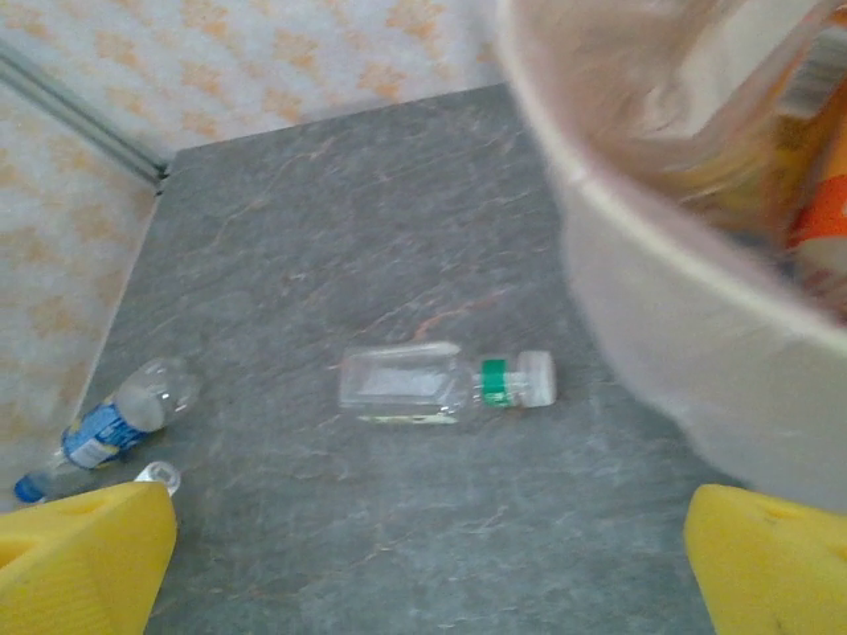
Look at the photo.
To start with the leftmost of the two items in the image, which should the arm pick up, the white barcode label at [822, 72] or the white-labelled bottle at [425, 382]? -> the white-labelled bottle
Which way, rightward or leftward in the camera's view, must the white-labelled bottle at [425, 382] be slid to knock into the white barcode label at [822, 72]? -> rightward
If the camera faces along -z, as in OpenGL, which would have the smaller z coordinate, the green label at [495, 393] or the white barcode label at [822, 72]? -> the green label
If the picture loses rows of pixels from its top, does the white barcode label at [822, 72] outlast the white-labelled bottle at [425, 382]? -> no
